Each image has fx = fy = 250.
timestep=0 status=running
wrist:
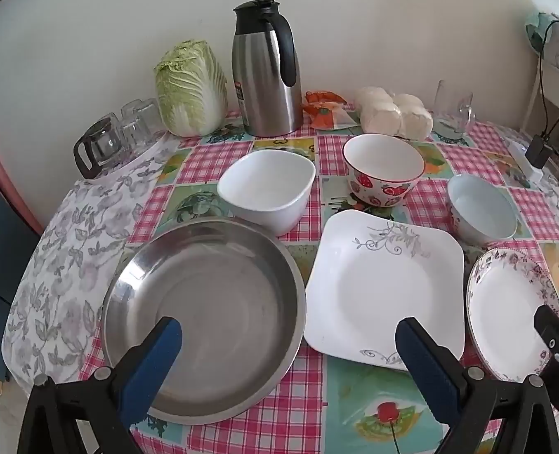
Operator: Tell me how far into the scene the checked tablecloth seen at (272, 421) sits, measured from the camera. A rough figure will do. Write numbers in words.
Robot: seven inches
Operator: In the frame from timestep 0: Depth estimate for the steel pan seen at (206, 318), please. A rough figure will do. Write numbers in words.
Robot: ten inches
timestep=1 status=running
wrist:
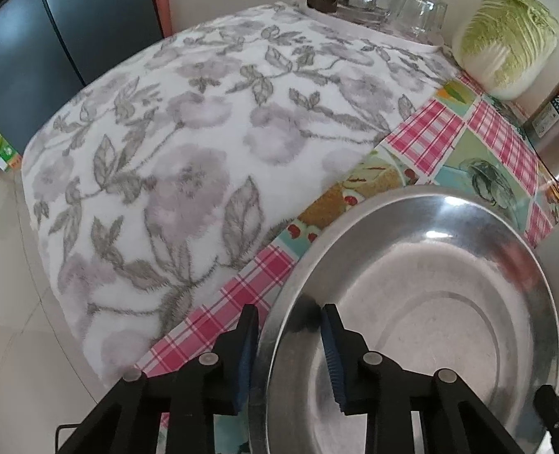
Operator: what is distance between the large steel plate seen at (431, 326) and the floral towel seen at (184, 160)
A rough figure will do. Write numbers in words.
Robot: eight inches
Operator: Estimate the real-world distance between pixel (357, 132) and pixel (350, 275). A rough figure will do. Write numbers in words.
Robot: five inches
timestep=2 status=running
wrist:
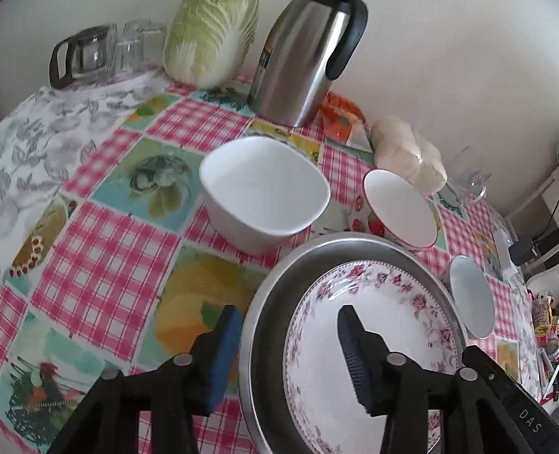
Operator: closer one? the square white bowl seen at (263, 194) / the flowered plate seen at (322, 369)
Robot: the flowered plate
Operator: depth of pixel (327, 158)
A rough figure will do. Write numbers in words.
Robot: fifteen inches
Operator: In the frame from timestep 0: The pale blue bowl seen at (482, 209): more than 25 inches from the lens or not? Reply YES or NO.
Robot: NO
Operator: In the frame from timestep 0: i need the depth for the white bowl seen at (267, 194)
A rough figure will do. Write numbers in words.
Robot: fourteen inches
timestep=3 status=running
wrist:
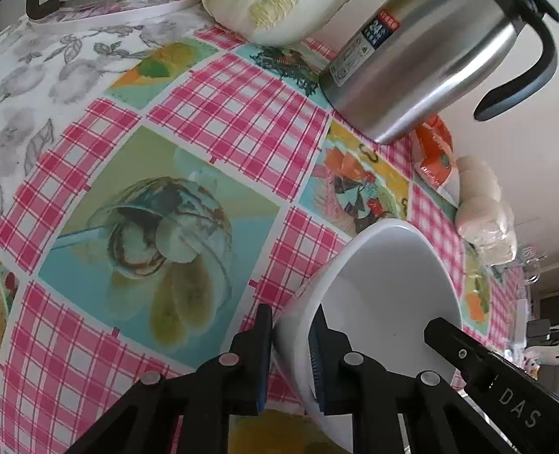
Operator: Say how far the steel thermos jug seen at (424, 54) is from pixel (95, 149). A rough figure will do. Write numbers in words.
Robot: eleven inches
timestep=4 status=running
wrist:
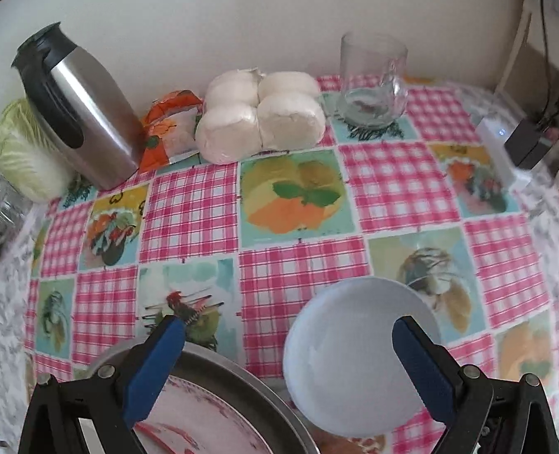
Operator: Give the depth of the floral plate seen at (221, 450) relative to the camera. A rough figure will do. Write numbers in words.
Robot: five inches
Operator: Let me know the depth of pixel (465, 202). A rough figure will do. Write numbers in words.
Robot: nine inches
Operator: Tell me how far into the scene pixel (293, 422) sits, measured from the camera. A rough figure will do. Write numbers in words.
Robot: five inches
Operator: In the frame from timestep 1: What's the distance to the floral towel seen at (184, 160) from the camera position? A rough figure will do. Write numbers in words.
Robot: seven inches
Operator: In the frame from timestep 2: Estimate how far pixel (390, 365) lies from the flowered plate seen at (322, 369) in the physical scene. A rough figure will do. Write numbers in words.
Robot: four inches
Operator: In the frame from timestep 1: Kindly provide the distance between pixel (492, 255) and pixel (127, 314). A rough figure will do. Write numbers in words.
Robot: ten inches
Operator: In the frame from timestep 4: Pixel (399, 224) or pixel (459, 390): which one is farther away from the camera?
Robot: pixel (399, 224)
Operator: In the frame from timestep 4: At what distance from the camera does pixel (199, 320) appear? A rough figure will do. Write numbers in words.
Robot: nine inches
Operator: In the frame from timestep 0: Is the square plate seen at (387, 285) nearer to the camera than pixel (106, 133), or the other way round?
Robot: the square plate seen at (387, 285)
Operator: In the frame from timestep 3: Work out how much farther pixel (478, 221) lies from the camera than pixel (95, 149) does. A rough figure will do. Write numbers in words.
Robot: five inches
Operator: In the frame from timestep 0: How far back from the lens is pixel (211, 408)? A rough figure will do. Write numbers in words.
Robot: seven inches
